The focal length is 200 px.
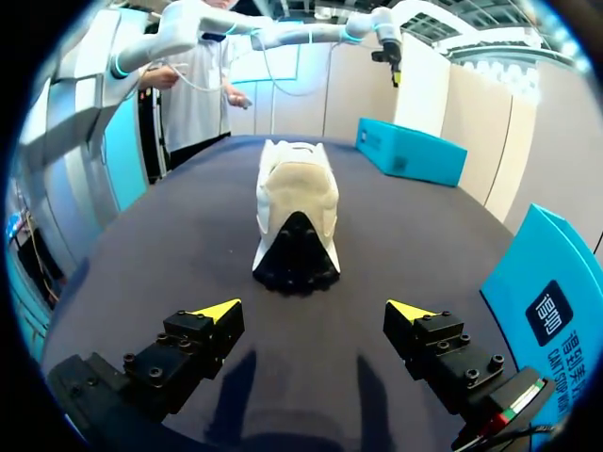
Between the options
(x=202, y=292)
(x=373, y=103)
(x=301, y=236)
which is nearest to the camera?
(x=301, y=236)

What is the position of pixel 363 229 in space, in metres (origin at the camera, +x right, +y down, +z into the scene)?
(0.074, -0.004, 0.295)

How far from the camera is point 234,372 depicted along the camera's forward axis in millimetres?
119

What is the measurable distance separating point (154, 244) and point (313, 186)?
0.248 meters

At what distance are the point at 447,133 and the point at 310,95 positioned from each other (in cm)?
158.9

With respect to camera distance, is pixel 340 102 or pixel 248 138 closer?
pixel 248 138

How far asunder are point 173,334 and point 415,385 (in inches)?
6.98

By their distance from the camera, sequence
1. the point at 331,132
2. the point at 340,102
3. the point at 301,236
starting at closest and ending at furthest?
the point at 301,236 → the point at 340,102 → the point at 331,132

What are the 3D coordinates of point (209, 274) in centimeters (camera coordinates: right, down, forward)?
(-11.8, 4.8, 19.8)

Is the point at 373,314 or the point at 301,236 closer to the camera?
the point at 301,236

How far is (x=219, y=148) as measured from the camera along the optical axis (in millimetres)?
687

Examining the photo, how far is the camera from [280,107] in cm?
168.2

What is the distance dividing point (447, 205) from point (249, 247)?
0.453 metres

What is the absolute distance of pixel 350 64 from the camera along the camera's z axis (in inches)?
54.00

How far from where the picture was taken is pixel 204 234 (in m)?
0.252

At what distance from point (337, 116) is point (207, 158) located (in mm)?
1603

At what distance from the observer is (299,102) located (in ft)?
5.486

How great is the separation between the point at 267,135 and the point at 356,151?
1.636 ft

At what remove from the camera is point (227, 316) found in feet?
0.304

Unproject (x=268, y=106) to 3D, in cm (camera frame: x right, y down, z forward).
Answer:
(-45.2, -124.2, 165.6)

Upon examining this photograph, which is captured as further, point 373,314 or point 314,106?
point 314,106

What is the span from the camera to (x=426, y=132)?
1695mm

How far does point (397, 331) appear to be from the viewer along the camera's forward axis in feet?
0.293
